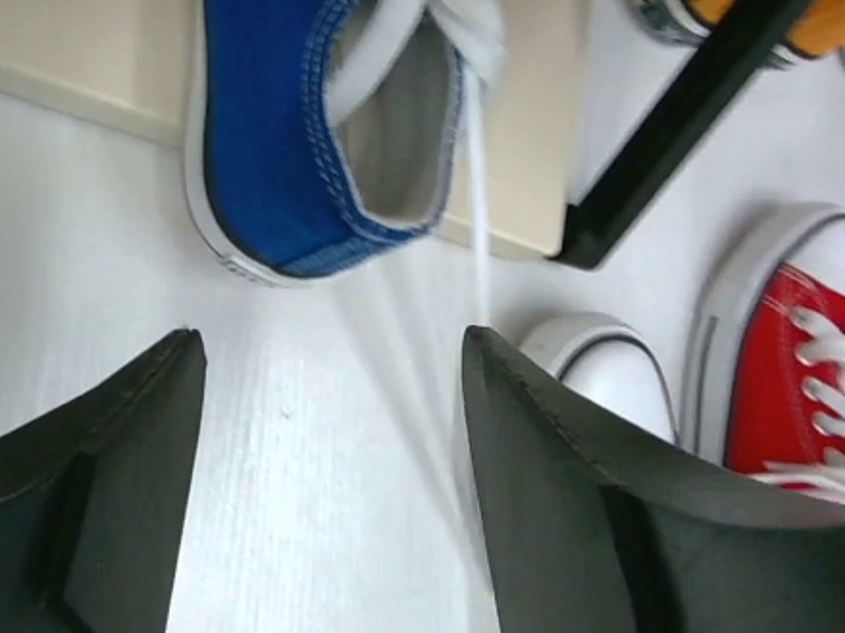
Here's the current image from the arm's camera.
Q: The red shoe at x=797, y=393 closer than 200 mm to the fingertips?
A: No
